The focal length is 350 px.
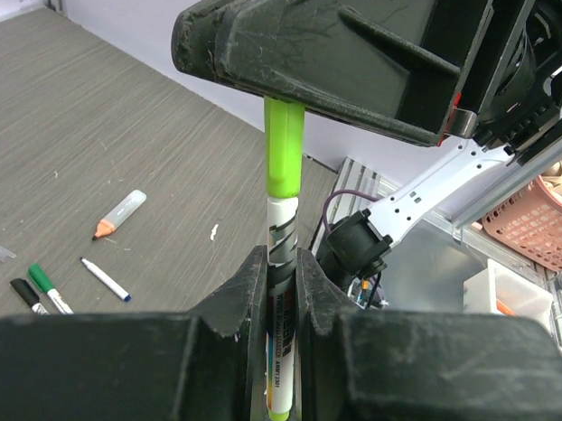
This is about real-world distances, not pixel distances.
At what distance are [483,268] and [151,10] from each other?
34.80 inches

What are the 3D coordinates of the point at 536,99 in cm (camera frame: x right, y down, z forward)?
(16.0, -6.9, 21.8)

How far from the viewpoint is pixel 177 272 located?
506mm

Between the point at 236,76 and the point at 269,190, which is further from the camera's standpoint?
the point at 269,190

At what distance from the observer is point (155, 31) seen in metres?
0.741

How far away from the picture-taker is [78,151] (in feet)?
1.845

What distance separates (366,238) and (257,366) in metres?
0.394

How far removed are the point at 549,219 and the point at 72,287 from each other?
2.871ft

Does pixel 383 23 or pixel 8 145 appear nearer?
pixel 383 23

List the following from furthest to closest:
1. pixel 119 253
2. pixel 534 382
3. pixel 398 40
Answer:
1. pixel 119 253
2. pixel 398 40
3. pixel 534 382

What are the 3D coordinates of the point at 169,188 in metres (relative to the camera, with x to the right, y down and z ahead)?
(-0.184, -0.036, 0.585)

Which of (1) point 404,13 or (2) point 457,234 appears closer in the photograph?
(1) point 404,13

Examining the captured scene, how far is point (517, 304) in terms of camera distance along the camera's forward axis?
0.682 m

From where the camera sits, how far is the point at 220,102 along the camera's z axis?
761mm

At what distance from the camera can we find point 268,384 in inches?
5.58

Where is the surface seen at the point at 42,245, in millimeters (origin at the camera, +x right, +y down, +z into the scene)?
(-311, 45, 460)

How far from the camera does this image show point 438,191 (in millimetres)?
461

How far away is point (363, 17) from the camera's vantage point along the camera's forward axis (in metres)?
0.094

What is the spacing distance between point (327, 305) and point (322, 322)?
1.3cm

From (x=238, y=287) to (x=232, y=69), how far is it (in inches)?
2.20

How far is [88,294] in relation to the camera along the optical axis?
1.461 feet

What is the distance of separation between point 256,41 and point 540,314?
32.43 inches

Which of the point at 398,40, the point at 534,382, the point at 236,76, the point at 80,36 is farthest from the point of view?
the point at 80,36
